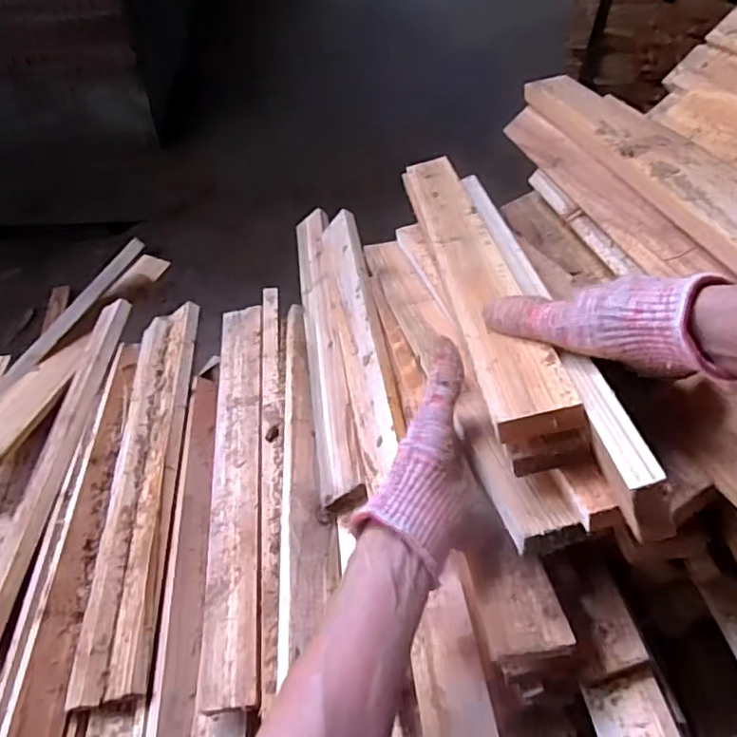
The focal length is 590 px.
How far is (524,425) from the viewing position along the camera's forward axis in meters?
0.349

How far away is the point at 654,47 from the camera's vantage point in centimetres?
201.2

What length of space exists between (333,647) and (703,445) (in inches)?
10.65

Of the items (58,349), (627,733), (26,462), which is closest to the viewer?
(627,733)

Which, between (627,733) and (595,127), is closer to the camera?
(627,733)

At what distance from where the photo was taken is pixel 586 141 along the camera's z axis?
0.608 m

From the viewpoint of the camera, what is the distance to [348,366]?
0.660 metres

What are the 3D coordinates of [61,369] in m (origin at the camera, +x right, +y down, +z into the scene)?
(-0.431, 0.002, 0.824)

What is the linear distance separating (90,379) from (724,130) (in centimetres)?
78.6

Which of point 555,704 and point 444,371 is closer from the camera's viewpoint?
point 444,371

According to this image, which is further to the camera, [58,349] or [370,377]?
[58,349]

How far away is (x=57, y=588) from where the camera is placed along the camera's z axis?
25.23 inches

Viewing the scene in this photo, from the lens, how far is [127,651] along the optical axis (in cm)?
57.9

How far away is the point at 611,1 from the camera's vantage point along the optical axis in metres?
2.397

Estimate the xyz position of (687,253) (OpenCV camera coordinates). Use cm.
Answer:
(25.2, -9.1, 46.6)

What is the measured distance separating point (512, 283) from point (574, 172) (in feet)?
0.753

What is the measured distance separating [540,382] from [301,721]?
9.12 inches

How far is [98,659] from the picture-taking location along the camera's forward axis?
582mm

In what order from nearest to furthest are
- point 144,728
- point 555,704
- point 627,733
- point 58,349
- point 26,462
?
point 627,733, point 555,704, point 144,728, point 26,462, point 58,349

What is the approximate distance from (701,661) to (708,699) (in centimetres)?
2.8

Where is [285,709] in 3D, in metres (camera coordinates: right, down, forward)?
(-0.044, 0.179, 0.309)

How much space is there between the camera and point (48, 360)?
83.7 cm

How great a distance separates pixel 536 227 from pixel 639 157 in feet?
0.518
